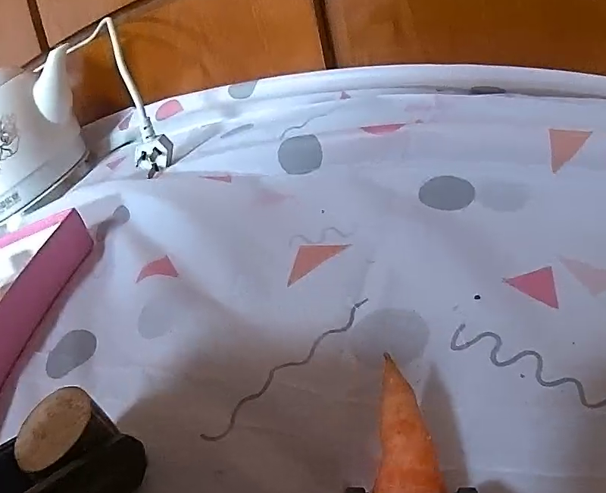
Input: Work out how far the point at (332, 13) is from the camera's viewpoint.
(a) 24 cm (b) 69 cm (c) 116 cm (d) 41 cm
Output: (d) 41 cm
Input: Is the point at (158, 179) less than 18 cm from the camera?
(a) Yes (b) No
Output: (b) No
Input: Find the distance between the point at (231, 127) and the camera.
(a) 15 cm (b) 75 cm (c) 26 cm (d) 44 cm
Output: (d) 44 cm
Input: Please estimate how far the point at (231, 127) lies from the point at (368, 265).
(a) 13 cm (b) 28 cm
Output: (b) 28 cm
